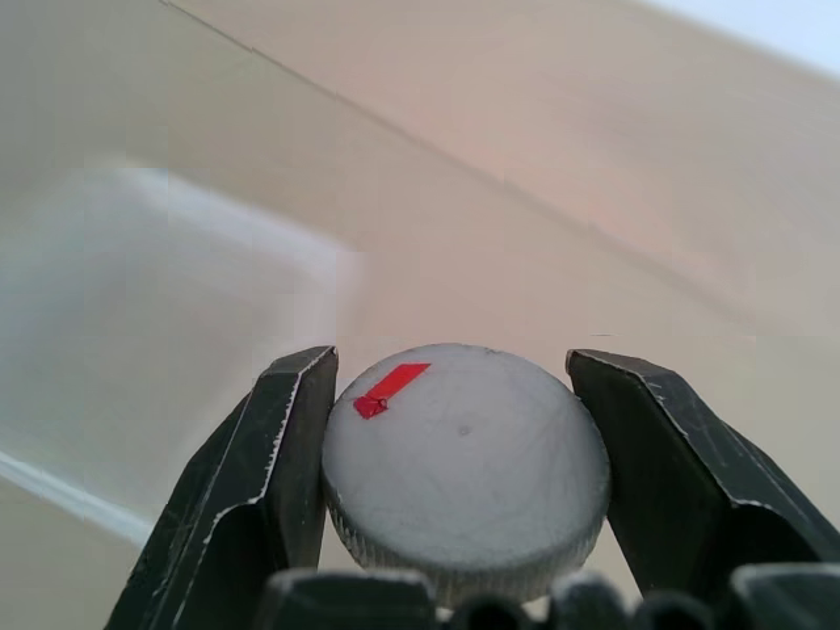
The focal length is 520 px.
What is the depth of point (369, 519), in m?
0.072
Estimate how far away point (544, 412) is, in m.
0.085
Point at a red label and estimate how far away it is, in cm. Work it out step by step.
Location: (372, 403)
Endpoints: (359, 413), (421, 364)
Size in pixels = sqrt((421 - 359)**2 + (413 - 364)**2) = 79 px
Actual size ~ 1.4 cm
Depth = focal length * actual size / size in pixels = 520 * 1.4 / 79 = 9.2 cm
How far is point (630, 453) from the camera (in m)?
0.076
